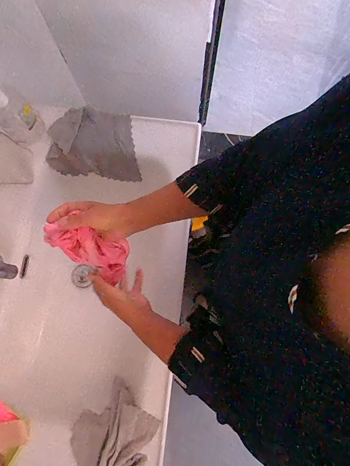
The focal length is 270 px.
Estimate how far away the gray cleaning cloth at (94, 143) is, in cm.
67.4
